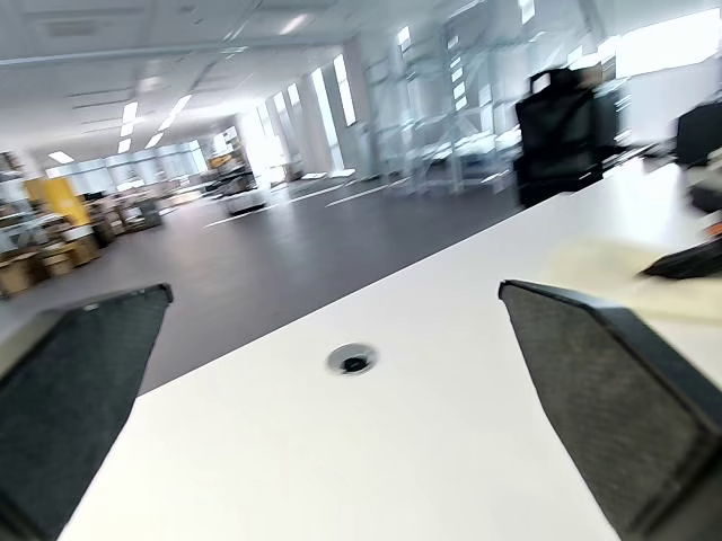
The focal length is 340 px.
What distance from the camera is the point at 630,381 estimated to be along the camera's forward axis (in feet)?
0.169

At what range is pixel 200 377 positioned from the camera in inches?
18.12

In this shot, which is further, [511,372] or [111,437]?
[511,372]

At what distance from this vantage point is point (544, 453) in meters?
0.247

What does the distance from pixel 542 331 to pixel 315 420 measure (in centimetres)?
29.7

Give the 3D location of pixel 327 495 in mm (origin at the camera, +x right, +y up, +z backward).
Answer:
(-24, -156, -253)

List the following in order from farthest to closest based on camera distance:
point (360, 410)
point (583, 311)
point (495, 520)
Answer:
point (360, 410) → point (495, 520) → point (583, 311)

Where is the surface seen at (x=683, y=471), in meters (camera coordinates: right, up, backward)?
(0.041, -0.024, -0.043)

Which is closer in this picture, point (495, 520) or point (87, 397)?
point (87, 397)

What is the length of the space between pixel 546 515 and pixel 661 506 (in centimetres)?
20.7

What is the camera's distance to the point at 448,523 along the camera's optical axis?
216 mm

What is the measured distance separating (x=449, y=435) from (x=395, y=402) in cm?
6.5

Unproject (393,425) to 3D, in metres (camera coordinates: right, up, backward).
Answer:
(0.030, -0.125, -0.303)

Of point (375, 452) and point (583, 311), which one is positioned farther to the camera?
point (375, 452)

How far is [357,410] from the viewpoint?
13.06 inches

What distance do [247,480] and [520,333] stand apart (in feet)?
0.922

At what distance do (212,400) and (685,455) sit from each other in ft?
1.425

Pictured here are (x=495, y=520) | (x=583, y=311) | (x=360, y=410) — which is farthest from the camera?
(x=360, y=410)

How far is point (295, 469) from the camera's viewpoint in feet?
0.928

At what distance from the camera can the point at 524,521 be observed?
0.207m

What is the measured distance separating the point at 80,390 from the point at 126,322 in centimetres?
1.8

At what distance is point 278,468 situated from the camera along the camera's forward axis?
287 mm

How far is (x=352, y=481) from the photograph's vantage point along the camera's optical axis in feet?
0.849
